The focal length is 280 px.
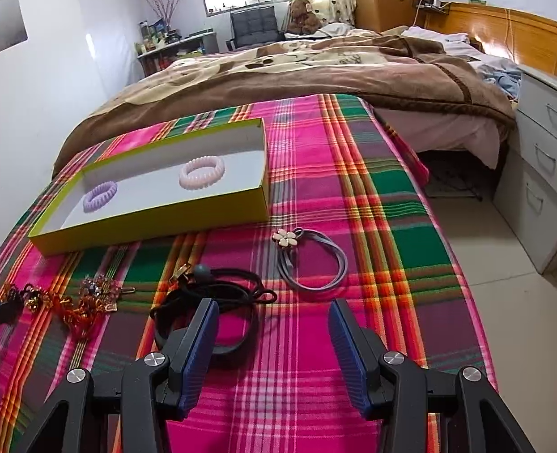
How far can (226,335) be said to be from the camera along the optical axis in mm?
152

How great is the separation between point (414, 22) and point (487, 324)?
198.7cm

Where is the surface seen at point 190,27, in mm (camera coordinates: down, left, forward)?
(-2158, 926, 2289)

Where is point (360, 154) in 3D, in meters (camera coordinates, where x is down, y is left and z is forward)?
(-0.075, -0.086, 0.273)

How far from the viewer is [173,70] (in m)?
1.210

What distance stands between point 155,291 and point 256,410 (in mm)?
114

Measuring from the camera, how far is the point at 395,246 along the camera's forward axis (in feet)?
0.591

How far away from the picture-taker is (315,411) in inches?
4.40

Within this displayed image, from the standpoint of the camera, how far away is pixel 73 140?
76.6 centimetres

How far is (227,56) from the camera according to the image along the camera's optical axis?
145.3 centimetres

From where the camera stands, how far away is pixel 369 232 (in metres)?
0.193

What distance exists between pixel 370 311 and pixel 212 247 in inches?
4.90

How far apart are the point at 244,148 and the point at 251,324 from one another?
0.756ft

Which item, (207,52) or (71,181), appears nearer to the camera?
(71,181)

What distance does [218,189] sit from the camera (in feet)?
0.852

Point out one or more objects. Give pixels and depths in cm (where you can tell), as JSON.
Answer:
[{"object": "brown blanket", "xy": [295, 75], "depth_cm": 80.6}, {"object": "grey hair tie", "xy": [313, 258]}, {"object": "black bands", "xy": [211, 294]}]

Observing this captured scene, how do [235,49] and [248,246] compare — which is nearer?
[248,246]

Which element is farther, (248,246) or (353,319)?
(248,246)
